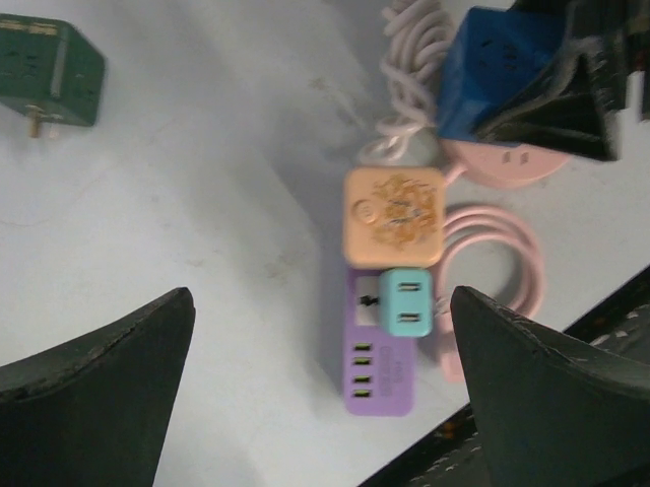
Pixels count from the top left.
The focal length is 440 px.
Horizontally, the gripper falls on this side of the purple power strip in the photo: left
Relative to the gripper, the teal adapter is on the right.
